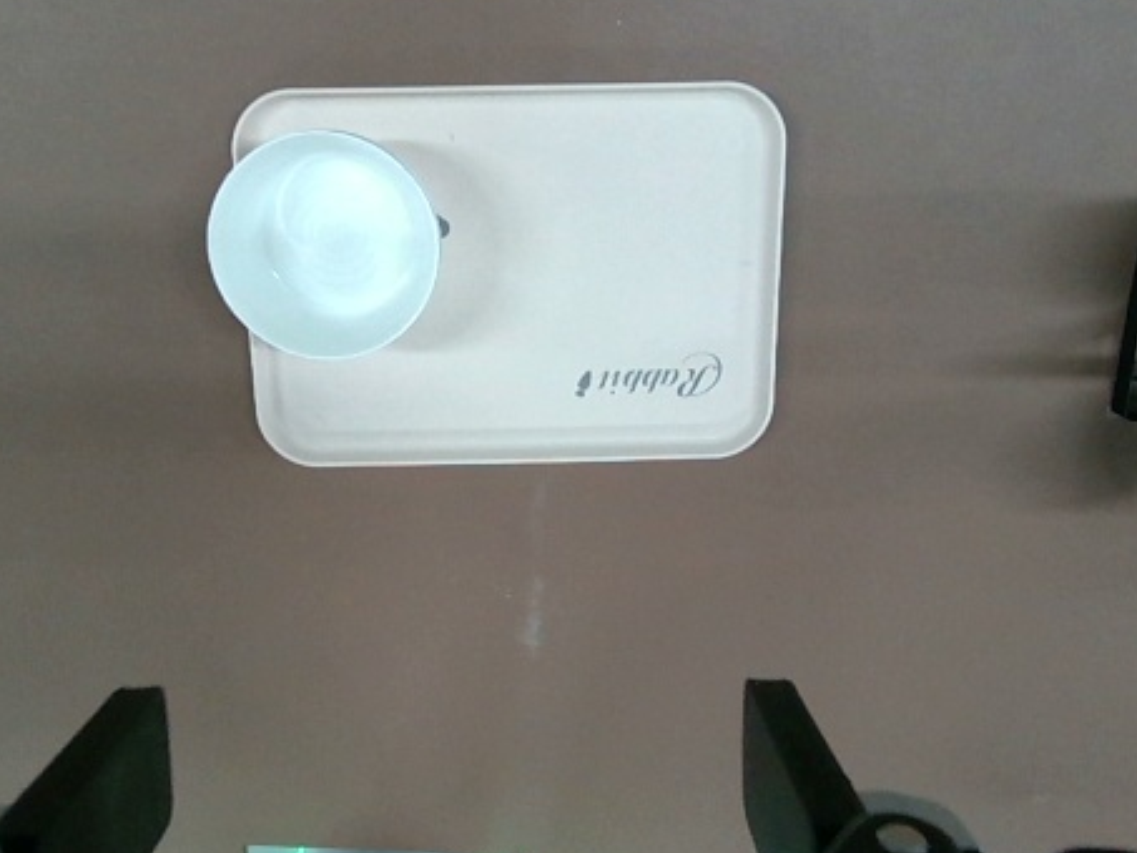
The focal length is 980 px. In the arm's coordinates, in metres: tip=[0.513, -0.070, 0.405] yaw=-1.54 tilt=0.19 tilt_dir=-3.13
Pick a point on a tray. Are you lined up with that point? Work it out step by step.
Tray: at (641, 227)
Spot straight below the gripper: (505, 244)
Gap right in the image ≈ 0.078 m
Gap up in the image ≈ 0.009 m
Image right, in the arm's axes = (cos(yaw), sin(yaw)) = (cos(-1.54), sin(-1.54)) = (0.031, -1.000)
Image up, in the arm's axes = (-sin(yaw), cos(yaw)) = (1.000, 0.031)
Move = gap right × image right + gap up × image up = 0.078 × (0.031, -1.000) + 0.009 × (1.000, 0.031) = (0.011, -0.078) m
Goal = tip + move = (0.513, -0.070) + (0.011, -0.078) = (0.524, -0.148) m
Length of the move = √(0.011² + (-0.078)²) = 0.079 m
Lined up (within 0.02 m)? 0.079 ≥ 0.02, so no
